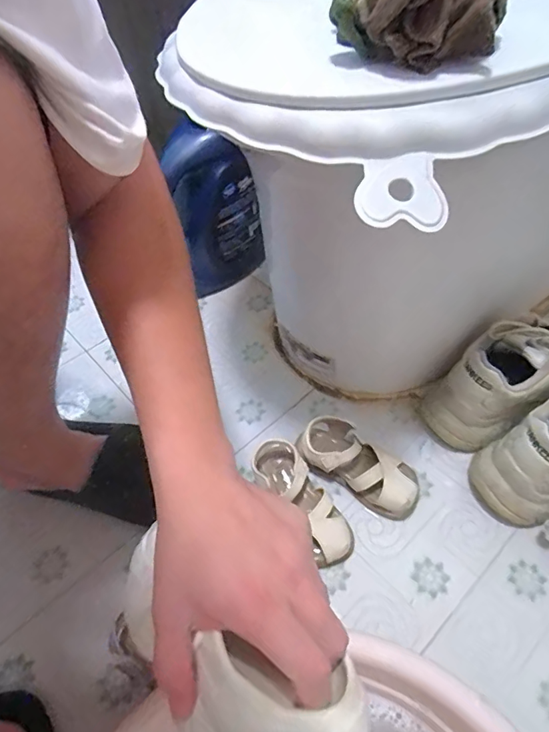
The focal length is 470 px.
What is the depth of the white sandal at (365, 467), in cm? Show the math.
Endpoints: (306, 426), (415, 506)
Real size ~ 16.5 cm
Apparent size = sqrt((415 - 306)**2 + (506 - 426)**2) = 135 px
Depth = focal length * real size / apparent size = 470 * 16.5 / 135 = 57.4 cm
